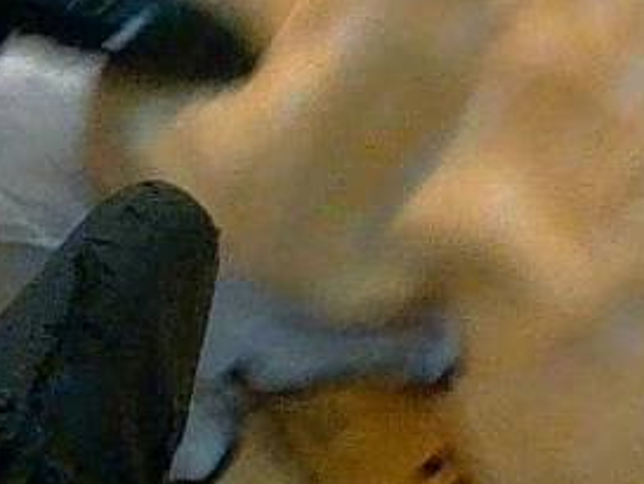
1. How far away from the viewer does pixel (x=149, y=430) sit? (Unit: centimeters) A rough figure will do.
I'd estimate 8 cm.
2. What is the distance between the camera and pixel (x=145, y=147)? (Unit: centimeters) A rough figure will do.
30 cm or so.
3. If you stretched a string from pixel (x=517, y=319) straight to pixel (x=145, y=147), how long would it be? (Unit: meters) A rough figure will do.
Looks like 0.13 m.
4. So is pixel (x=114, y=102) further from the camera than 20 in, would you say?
nope
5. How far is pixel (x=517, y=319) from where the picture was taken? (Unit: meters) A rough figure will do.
Depth: 0.27 m.
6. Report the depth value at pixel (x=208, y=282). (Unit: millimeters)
Approximately 106 mm.
